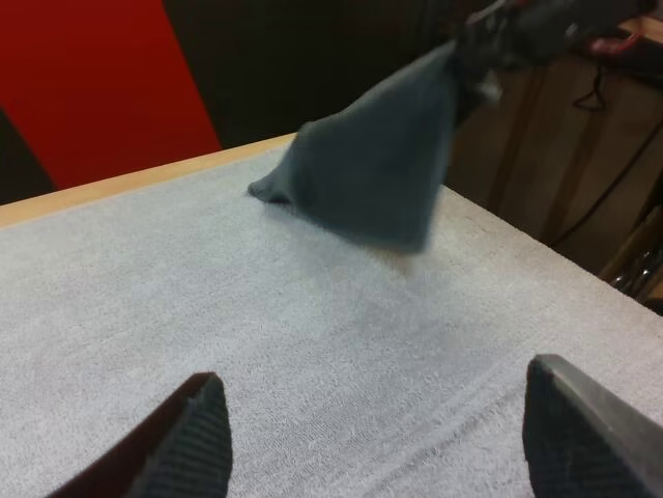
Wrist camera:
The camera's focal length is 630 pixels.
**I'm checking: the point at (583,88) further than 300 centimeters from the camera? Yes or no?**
no

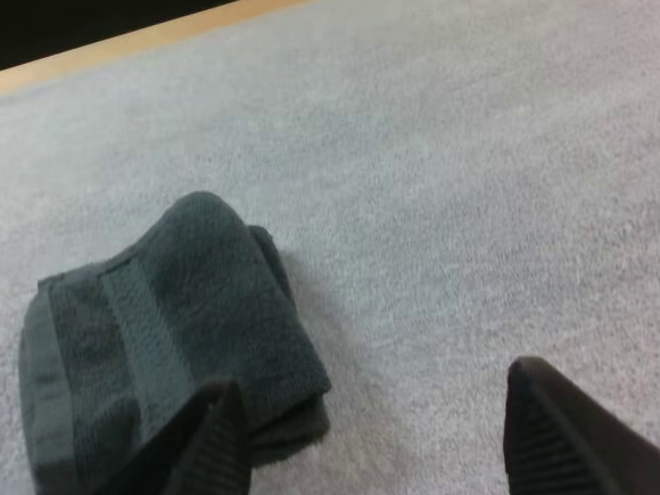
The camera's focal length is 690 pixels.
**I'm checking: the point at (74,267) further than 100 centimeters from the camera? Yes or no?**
no

